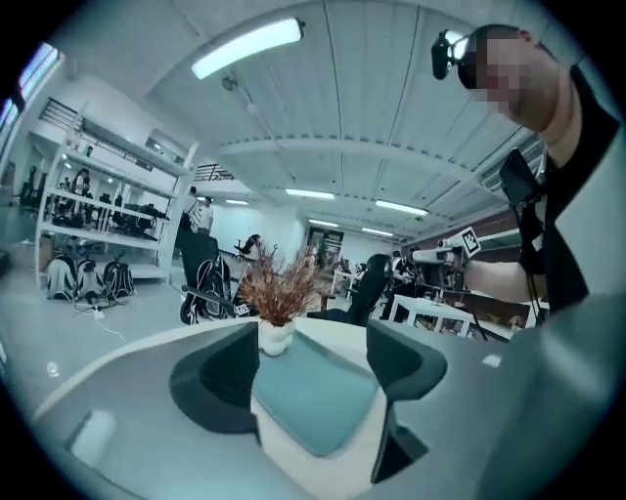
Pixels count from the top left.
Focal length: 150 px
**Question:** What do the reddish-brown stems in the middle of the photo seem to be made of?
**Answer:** Dried plant material

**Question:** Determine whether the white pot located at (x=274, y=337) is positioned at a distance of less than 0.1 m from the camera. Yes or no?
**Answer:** no

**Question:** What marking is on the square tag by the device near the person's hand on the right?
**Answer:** It has a black-and-white pattern.

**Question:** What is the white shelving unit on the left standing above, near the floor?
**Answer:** It stands by several dark backpacks that are on the floor.

